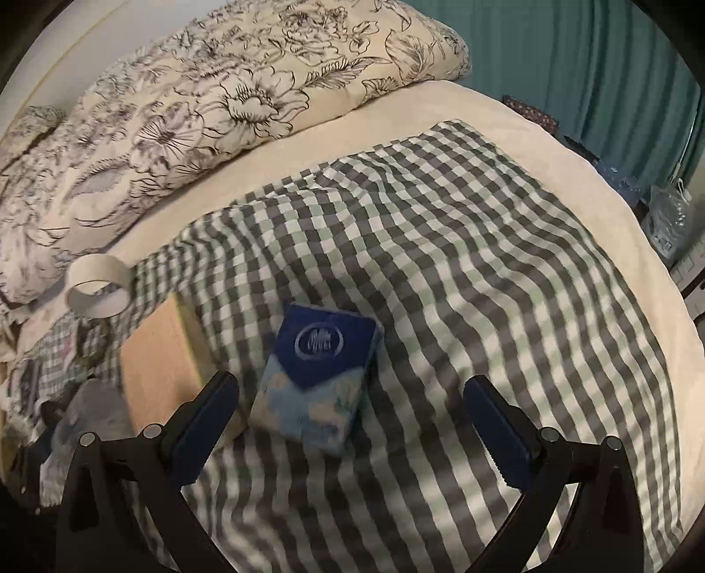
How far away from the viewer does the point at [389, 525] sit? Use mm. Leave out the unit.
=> 99
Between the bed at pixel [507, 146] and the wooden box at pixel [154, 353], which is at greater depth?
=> bed
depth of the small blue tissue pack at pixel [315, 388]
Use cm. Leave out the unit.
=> 12.7
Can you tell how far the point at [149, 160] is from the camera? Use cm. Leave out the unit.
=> 21.8
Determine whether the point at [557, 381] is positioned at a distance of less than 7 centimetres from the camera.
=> no
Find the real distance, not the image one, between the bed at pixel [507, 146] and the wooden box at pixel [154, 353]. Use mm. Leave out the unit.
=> 359
